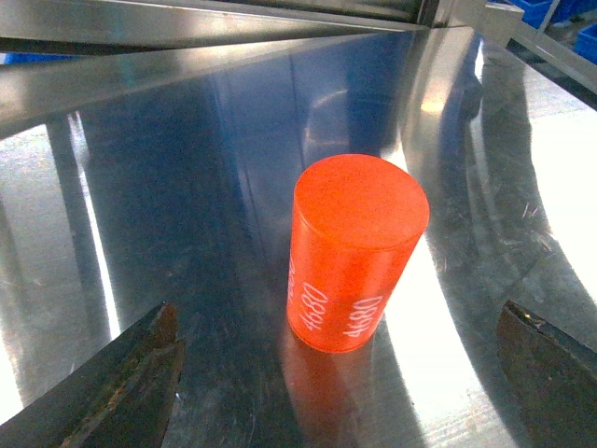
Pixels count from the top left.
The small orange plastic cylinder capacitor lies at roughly 12.3 centimeters from the camera.
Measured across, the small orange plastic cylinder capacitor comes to 4.4 centimeters.
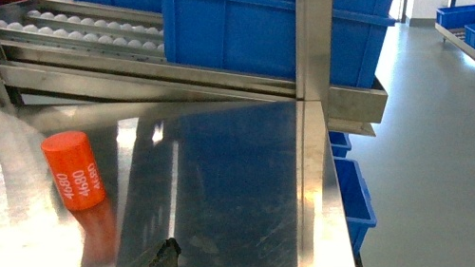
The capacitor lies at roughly 42.5 centimeters from the camera.
